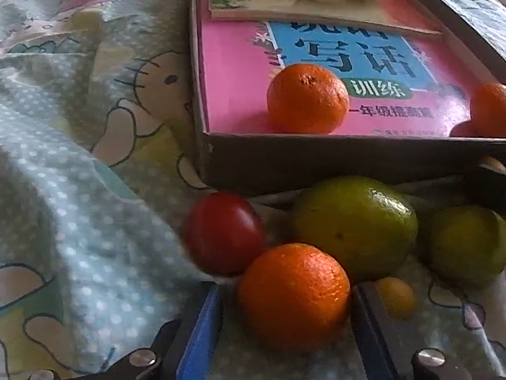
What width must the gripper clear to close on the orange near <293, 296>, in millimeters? roughly 38mm
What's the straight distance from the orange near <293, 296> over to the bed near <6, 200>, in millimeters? roughly 129mm
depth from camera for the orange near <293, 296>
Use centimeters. roughly 10.7cm
